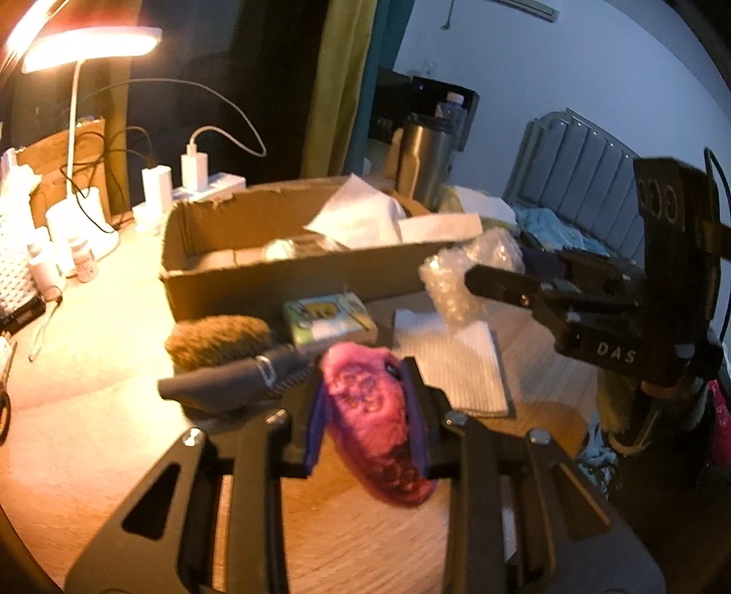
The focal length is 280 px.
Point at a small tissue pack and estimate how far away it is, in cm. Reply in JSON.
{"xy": [328, 315], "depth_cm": 21.2}
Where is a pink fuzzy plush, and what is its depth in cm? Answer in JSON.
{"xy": [370, 425], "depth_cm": 9.4}
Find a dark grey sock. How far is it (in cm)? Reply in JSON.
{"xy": [228, 384], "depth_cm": 13.5}
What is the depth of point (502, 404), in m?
0.194
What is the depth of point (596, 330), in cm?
8.7
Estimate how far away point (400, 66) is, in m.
1.518
